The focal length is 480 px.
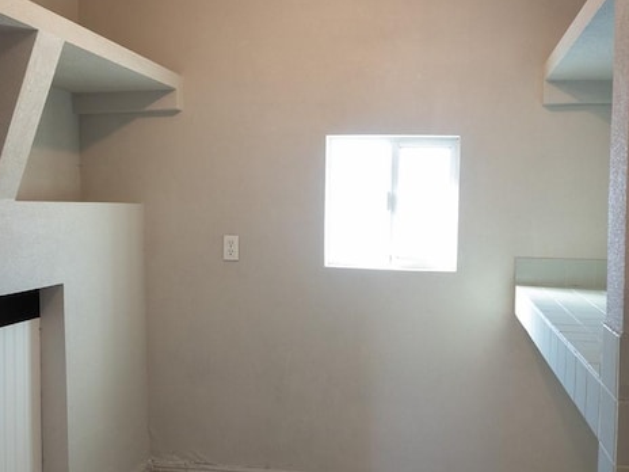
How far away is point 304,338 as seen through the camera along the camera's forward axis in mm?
2307

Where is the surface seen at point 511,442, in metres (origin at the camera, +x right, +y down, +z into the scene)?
(0.90, 0.94, 2.11)

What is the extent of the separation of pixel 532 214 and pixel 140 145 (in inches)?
74.5

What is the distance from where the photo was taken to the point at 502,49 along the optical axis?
206 centimetres

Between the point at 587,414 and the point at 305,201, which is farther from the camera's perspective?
the point at 305,201

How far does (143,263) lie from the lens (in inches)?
96.6

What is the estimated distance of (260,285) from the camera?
2.34 m

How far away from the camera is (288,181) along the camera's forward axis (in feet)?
7.53

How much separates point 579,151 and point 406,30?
936 mm

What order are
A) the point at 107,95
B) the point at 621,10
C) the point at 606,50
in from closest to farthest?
the point at 621,10
the point at 606,50
the point at 107,95

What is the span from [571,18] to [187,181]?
189 centimetres

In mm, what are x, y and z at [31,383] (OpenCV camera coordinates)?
(-1103, 577, 1951)

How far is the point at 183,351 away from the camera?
7.99ft

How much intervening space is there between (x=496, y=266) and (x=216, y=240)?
1.33 meters

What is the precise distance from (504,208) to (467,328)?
0.57 m

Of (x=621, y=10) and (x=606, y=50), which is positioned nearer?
(x=621, y=10)

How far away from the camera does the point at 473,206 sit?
2.11 m

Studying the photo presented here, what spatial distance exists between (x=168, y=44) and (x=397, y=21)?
111cm

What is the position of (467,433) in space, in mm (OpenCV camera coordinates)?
(702, 907, 2148)

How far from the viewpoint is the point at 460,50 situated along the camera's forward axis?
2100 millimetres

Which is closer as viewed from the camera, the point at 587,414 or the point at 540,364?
the point at 587,414

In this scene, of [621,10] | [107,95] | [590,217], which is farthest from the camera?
[107,95]

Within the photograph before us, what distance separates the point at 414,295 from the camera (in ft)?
7.20
